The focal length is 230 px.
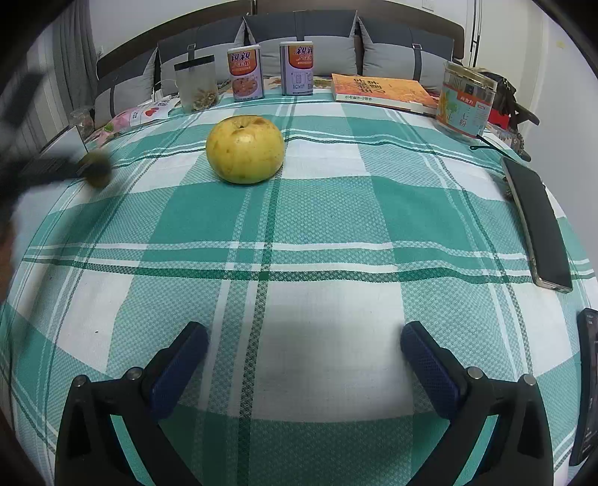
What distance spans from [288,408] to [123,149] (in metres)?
0.469

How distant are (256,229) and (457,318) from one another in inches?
5.56

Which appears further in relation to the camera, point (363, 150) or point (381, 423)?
point (363, 150)

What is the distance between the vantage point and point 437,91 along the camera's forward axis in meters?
0.852

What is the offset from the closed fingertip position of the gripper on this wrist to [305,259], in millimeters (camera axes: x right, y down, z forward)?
(1, -35, 9)

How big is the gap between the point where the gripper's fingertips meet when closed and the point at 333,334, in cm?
2.4

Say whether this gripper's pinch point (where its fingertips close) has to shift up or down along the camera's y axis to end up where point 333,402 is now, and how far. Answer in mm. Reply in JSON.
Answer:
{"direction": "down", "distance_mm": 30}

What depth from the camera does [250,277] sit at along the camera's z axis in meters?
0.132

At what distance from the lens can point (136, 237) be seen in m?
0.155

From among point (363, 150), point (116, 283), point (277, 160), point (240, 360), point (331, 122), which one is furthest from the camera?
point (331, 122)

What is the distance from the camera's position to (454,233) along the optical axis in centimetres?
14.7

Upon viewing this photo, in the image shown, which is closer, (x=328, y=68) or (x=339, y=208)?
(x=339, y=208)

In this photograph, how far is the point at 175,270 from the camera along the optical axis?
136mm

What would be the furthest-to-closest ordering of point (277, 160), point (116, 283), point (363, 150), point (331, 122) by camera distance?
point (331, 122) → point (363, 150) → point (277, 160) → point (116, 283)

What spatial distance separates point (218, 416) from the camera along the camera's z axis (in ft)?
0.276

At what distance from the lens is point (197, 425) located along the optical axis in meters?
0.080

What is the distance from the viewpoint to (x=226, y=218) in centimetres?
16.2

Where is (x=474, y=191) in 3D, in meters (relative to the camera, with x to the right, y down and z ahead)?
(0.176, -0.066, 0.181)

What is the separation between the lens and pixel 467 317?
108 millimetres

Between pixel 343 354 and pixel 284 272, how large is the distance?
57 millimetres

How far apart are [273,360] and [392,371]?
0.059m

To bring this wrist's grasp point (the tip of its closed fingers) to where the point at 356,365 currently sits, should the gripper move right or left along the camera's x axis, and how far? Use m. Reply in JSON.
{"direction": "right", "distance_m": 0.025}

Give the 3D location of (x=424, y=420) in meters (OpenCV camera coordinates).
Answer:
(0.059, 0.079, 0.078)

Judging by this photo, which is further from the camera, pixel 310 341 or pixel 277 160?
pixel 277 160

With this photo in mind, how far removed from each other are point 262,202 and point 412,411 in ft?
0.550

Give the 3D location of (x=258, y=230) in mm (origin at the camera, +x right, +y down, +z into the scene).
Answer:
(-30, -18, 154)

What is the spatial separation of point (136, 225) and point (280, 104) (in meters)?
0.313
